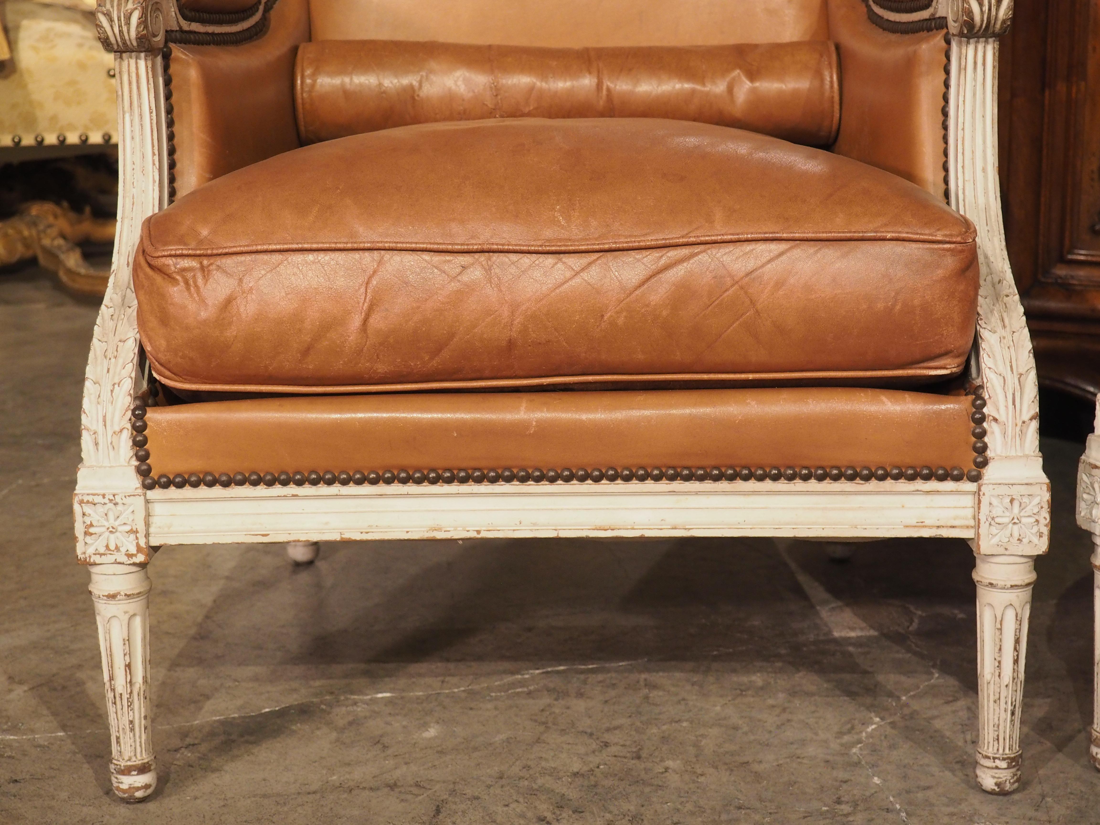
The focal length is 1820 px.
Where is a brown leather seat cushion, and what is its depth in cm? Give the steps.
Location: (550, 264)
Opposite edges: (134, 271), (972, 257)
Size in the image = √((972 - 134)² + (271 - 257)²) = 838 px
Actual size ≈ 57.0 cm
Distance from the camera = focal length × actual size / size in the image = 1820 × 57.0 / 838 = 123.8 cm
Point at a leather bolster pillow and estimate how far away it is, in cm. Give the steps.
Location: (563, 85)
Opposite edges: (295, 85), (836, 89)
Size in the image = √((836 - 295)² + (89 - 85)²) = 541 px
Actual size ≈ 46.8 cm
Distance from the camera = focal length × actual size / size in the image = 1820 × 46.8 / 541 = 157.4 cm
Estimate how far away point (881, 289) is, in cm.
122.4
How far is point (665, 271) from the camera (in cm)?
123.3
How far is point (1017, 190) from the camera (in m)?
2.05
